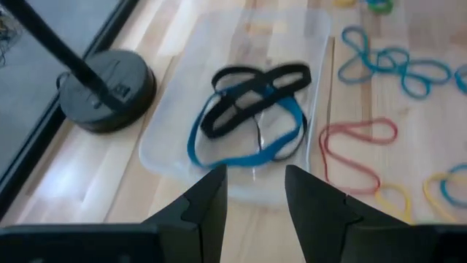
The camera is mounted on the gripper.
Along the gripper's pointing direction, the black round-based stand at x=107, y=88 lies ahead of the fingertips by 21.3 cm.
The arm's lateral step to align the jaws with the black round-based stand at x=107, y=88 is 17.9 cm to the left.
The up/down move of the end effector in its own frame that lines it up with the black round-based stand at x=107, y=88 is 0.6 cm up.
